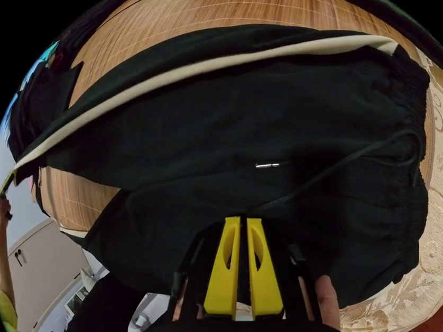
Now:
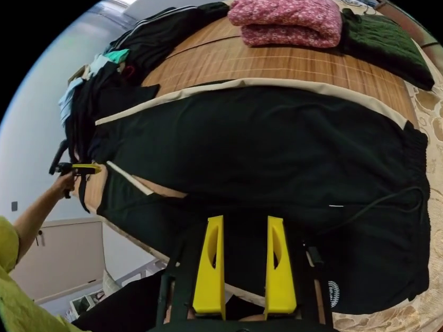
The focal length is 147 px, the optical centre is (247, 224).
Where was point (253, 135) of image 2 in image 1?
[167, 109]
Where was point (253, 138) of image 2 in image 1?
[167, 113]
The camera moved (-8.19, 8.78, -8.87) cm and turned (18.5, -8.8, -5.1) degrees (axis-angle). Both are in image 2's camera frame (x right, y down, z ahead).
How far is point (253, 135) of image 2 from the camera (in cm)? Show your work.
In image 1: (167, 109)
Lens distortion: too large to triangulate
Depth by eye ≈ 28.8 cm
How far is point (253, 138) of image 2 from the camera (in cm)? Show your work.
In image 1: (167, 113)
Lens distortion: too large to triangulate
Depth by eye ≈ 28.8 cm
